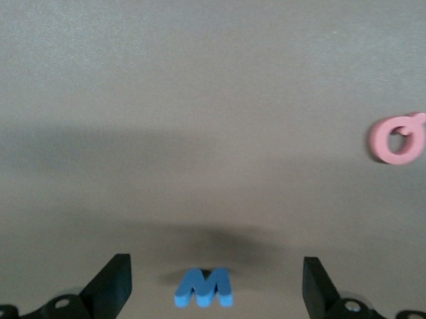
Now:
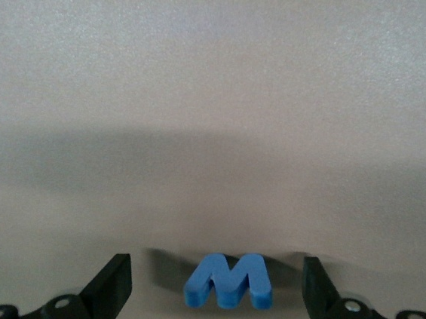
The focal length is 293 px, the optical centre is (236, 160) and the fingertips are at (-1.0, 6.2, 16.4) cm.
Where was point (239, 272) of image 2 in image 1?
[211, 282]
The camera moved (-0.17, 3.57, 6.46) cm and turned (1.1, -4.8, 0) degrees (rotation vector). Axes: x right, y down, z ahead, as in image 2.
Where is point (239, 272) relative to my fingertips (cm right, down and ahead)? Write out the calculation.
Same point in image 1: (211, 282)
Lens distortion: small
With the camera's turn undone = (211, 282) rotated by (-1.1, 4.8, 0) degrees = (236, 288)
Shift in y = 288 - 272 = 16 px
Pixels from centre = 288 - 160 = 128 px
Depth = (focal length · move down - pixels from centre · move ahead) / shift = (293 · 3.57 - 128 · 6.46) / 16 = (1046.01 - 826.88) / 16 = 219.13 / 16 = 13.7 cm
Right of the camera = (x - centre x) · depth / focal length = (239 - 236) · 13.7 / 293 = 0.1 cm
Down from the camera = (y - centre y) · depth / focal length = (272 - 160) · 13.7 / 293 = 5.2 cm
From the fingertips = (right, down, depth) - fingertips = (0.1, 5.2, 13.7) - (-1.0, 6.2, 16.4) = (1.1, -1.0, -2.7) cm
Between the fingers? maybe
